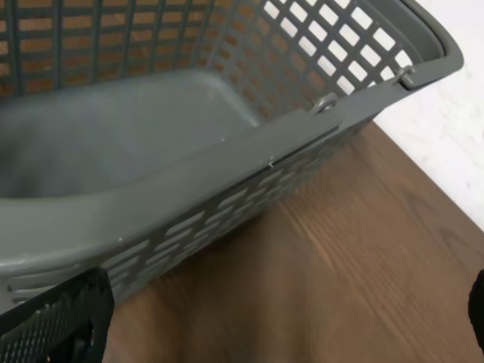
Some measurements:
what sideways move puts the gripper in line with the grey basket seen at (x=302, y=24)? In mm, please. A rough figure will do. right: 11 millimetres
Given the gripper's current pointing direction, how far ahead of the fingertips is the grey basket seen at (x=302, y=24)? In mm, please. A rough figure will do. 391 millimetres
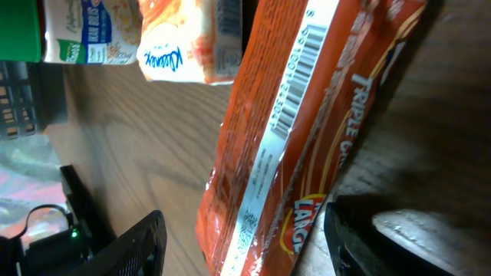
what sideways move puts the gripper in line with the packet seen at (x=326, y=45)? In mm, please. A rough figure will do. right: 21 millimetres
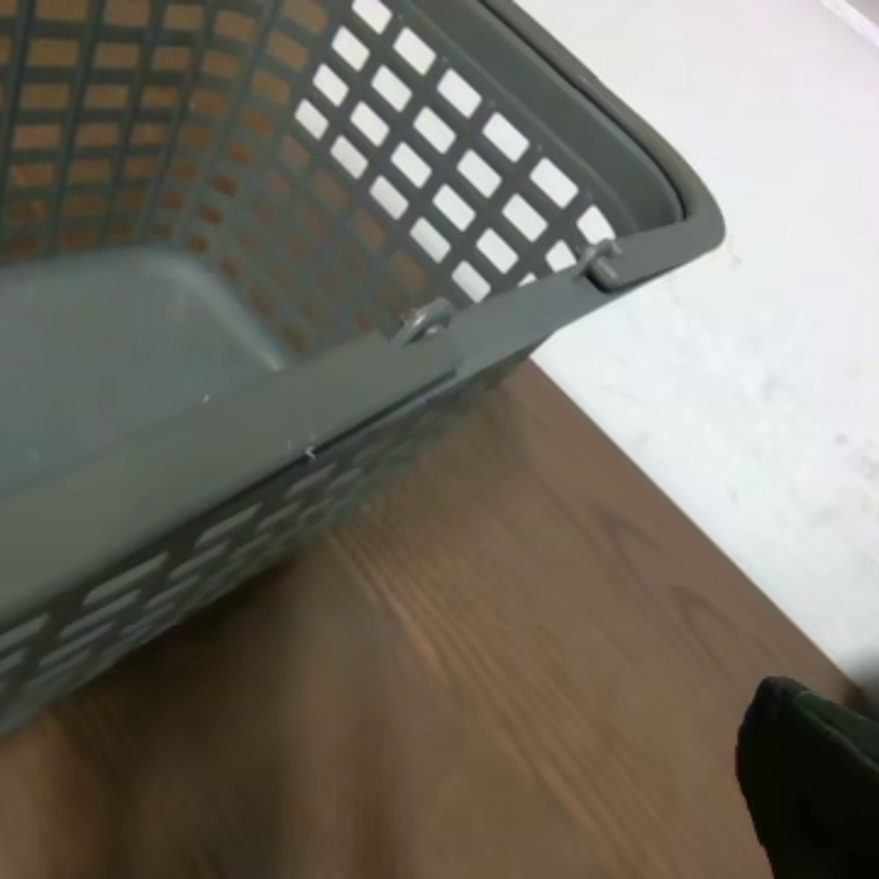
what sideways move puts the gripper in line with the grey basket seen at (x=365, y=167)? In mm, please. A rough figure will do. right: 3 millimetres
